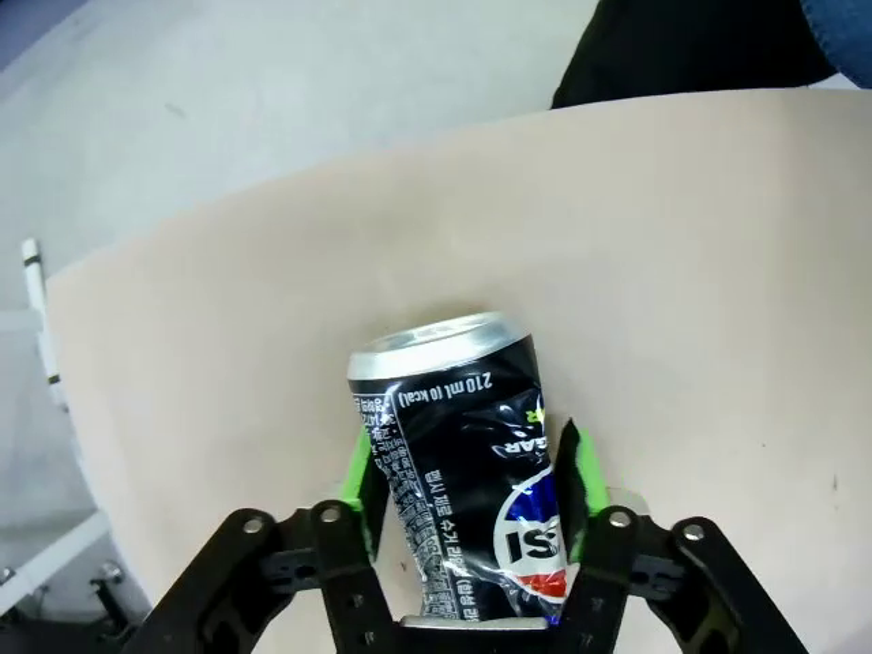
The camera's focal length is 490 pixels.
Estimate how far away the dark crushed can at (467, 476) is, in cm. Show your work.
Actual size ≈ 4.0 cm
Edges: (392, 492), (549, 460)
Apparent size = √((549 - 392)² + (492 - 460)²) = 160 px
Distance = focal length · actual size / apparent size = 490 · 4.0 / 160 = 12.2 cm
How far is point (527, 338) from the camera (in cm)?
11.9
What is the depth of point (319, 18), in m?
0.826
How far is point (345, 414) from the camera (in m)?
0.156
